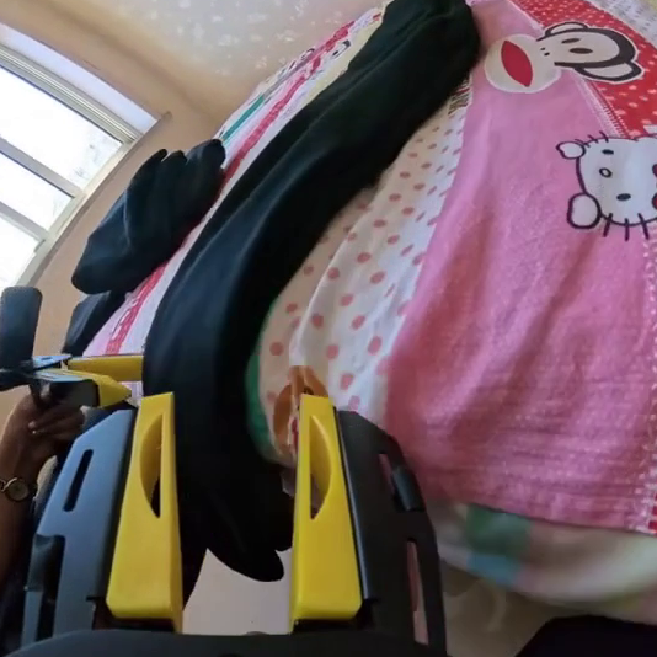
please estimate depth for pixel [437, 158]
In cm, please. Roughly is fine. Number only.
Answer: 24
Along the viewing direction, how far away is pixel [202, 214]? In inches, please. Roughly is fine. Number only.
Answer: 23
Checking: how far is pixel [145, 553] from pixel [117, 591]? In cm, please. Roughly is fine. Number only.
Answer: 1
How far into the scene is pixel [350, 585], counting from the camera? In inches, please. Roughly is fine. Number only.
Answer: 2
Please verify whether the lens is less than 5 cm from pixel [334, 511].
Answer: No
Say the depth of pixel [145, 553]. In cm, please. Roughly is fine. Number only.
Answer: 5
